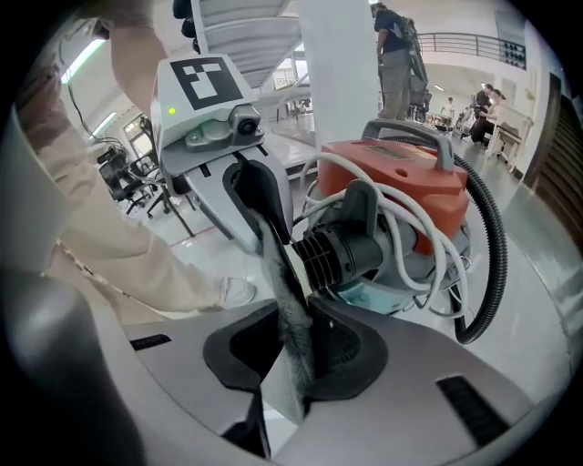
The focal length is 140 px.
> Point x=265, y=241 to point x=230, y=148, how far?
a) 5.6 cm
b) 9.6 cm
b
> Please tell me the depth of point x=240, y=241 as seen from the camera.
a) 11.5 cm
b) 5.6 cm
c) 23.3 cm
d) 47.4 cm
a
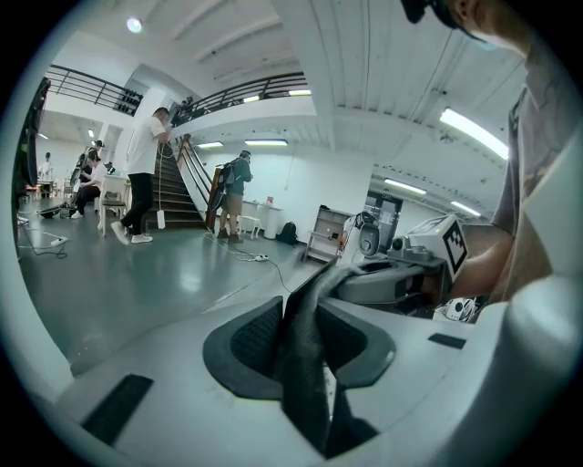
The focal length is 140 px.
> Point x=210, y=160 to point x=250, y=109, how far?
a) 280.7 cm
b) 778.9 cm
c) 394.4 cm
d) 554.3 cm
a
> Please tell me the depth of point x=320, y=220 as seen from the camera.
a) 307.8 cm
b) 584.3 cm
a
